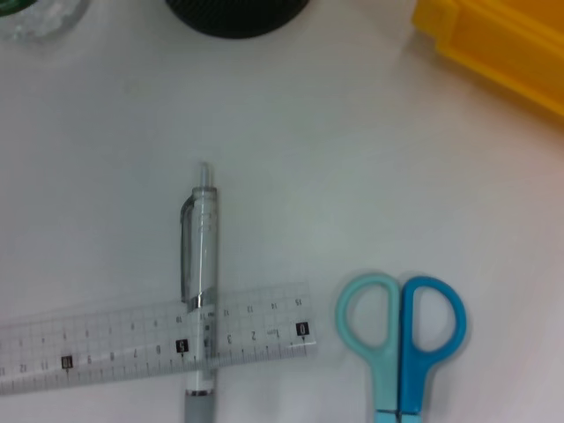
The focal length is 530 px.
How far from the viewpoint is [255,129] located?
0.789 ft

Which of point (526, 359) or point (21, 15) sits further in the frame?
point (21, 15)

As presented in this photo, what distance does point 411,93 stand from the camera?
0.239m

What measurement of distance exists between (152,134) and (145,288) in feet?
0.227

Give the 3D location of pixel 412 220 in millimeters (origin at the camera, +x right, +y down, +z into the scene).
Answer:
(54, 4, 231)

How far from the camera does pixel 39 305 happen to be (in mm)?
234

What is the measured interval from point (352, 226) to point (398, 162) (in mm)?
35

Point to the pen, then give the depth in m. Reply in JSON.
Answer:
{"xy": [198, 256], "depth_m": 0.228}

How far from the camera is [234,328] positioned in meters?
0.224

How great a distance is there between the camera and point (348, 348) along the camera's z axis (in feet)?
0.737

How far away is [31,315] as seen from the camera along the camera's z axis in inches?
9.19

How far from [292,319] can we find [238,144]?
8.1 centimetres

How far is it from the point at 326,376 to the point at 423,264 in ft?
0.205

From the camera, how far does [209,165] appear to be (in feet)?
0.784

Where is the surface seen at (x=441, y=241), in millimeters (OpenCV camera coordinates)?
(65, 13, 229)

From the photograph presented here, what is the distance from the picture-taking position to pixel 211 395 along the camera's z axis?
21.9cm
